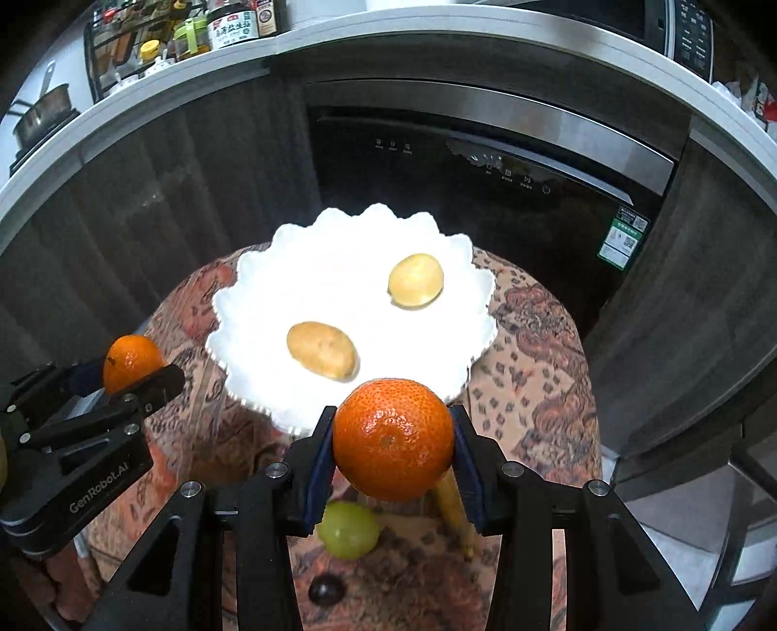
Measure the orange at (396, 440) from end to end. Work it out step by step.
Physical size ≈ 4.1 cm
Opposite edges: (332, 440), (453, 440)
Apparent size = 453 − 332 = 121 px
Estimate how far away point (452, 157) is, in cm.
36.8
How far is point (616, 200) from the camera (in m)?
0.260
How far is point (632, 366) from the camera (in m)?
0.398
